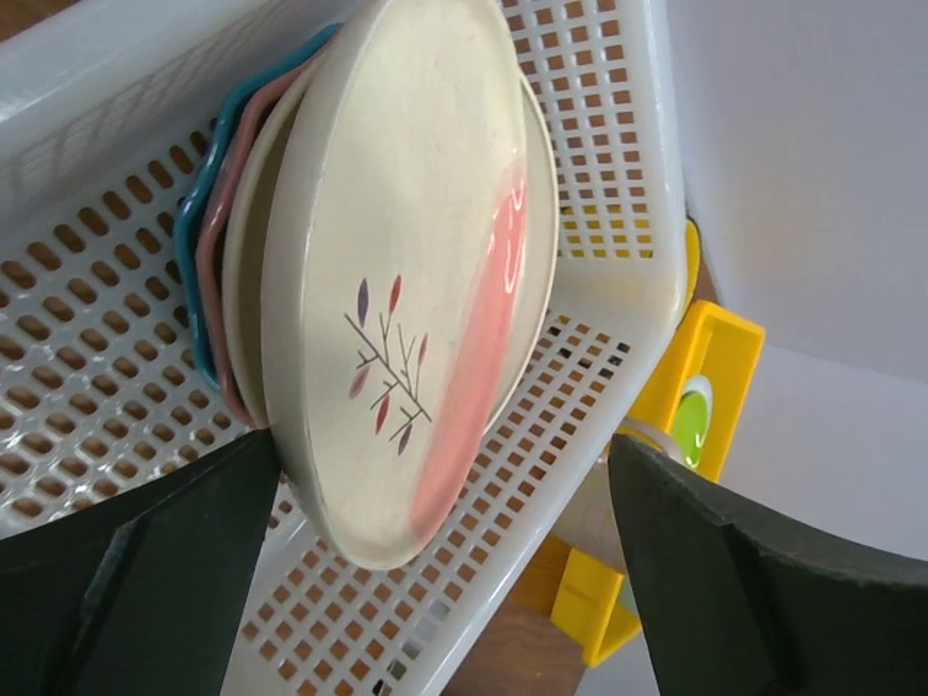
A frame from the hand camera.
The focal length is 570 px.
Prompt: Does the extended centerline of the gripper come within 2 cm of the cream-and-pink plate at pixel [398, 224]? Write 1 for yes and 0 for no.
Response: 0

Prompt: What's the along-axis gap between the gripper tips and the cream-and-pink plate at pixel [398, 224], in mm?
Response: To be level with the cream-and-pink plate at pixel [398, 224], the gripper must still advance 53 mm.

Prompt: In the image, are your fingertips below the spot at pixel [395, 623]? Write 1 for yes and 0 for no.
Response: 0.

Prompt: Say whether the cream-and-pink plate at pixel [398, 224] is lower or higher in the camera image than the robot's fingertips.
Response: In the camera image, the cream-and-pink plate at pixel [398, 224] appears higher than the robot's fingertips.

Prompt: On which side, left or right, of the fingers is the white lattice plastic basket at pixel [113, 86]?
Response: The side of the gripper that the white lattice plastic basket at pixel [113, 86] is on is the left.

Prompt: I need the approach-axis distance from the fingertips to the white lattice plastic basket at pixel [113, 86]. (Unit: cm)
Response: The remaining forward travel before the fingers are even with the white lattice plastic basket at pixel [113, 86] is 3.0 cm.

